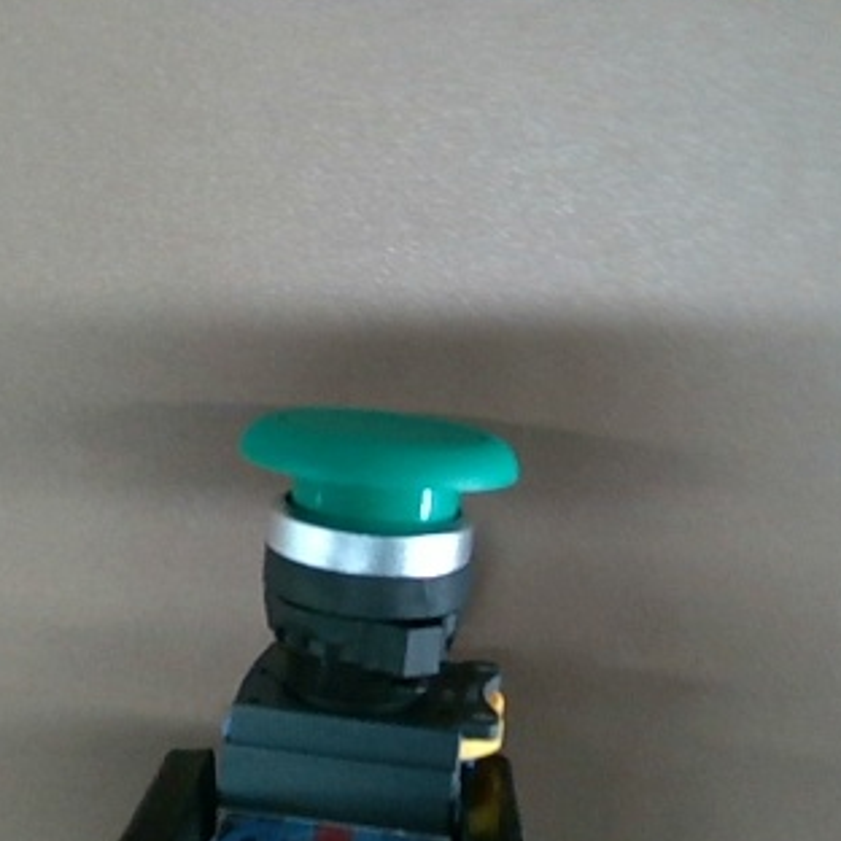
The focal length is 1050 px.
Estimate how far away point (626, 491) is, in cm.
17.2
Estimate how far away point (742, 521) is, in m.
0.170
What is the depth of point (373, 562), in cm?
14.2
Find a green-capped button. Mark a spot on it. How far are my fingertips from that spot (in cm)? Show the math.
Where the fingertips would meet: pixel (342, 818), depth: about 16.4 cm
Green-capped button: pixel (370, 473), depth: about 14.2 cm
Ahead = object depth - fingertip depth = 14.2 - 16.4 = -2.2 cm
Right of the fingertips: about 0.5 cm
Down from the fingertips: about -5.5 cm
Distance = sqrt(ahead^2 + right^2 + down^2) = sqrt((-2.2)^2 + 0.5^2 + (-5.5)^2) = 5.9 cm
